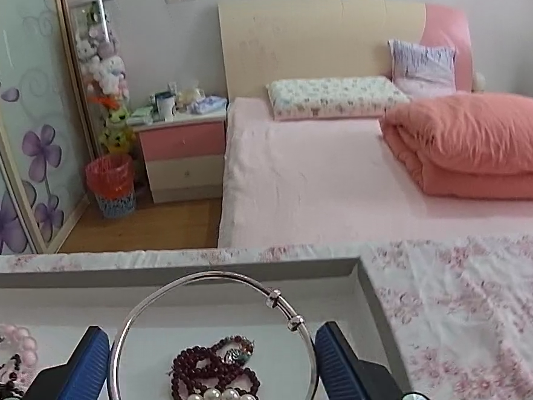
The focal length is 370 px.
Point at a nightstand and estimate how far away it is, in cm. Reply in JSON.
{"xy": [182, 151], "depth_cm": 187.9}
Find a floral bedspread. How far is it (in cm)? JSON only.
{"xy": [504, 328], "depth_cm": 19.7}
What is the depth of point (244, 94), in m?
1.959
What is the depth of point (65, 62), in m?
1.893
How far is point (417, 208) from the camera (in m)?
0.912
